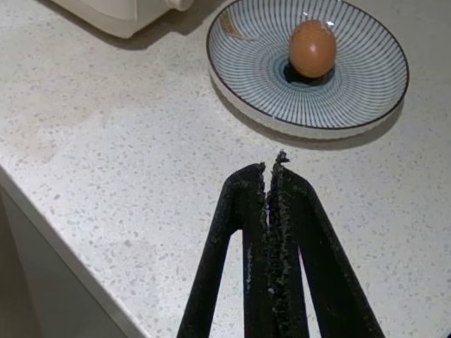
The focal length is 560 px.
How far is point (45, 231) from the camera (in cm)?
42.0
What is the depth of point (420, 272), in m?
0.416
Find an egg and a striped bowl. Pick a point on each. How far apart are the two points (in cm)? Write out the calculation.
Egg: pixel (310, 38), depth ≈ 47.9 cm
Striped bowl: pixel (337, 105), depth ≈ 49.1 cm
Difference in the image plane ≈ 6.1 cm
Depth difference = 49.1 - 47.9 = 1.2 cm
Total distance = √(difference in the image plane² + depth difference²) = √(6.1² + 1.2²) = 6.2 cm
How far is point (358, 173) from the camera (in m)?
0.463
